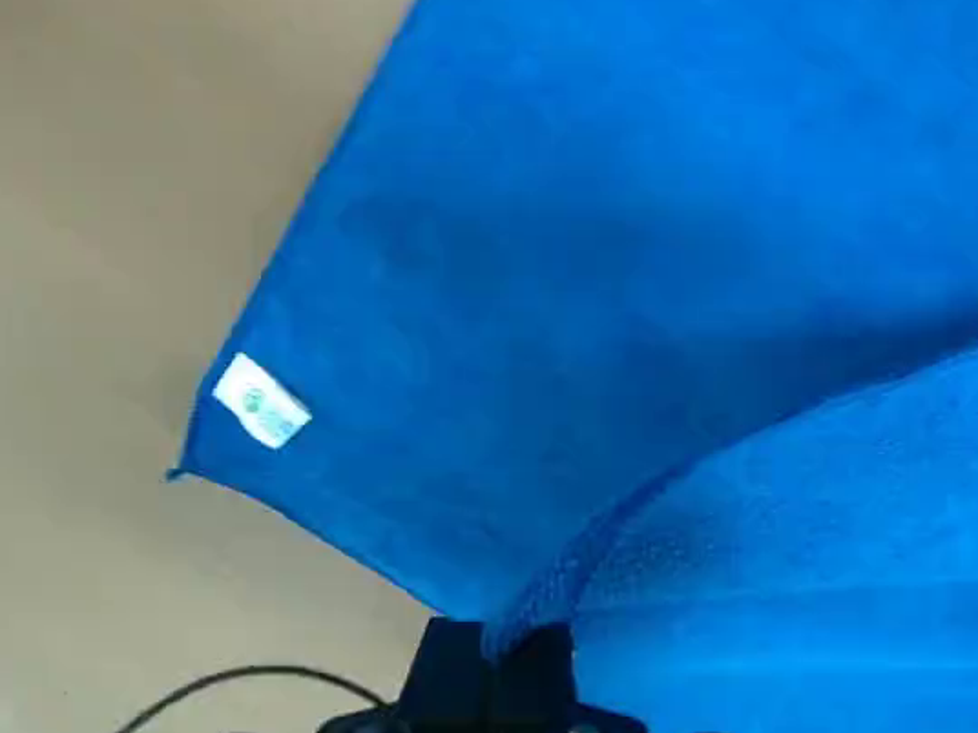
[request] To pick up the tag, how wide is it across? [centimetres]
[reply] 3.6 cm
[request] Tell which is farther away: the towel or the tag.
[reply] the tag
